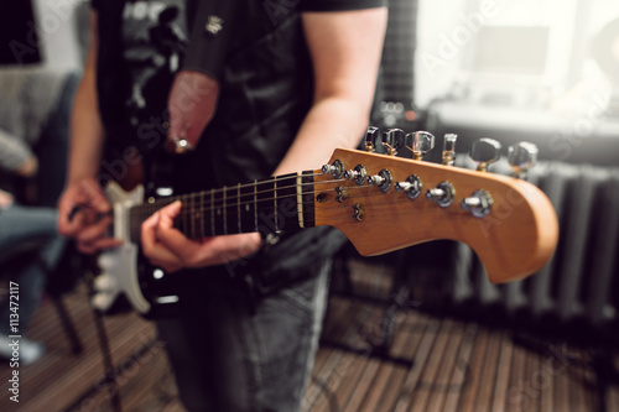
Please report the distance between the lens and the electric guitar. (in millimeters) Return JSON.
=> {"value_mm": 854}
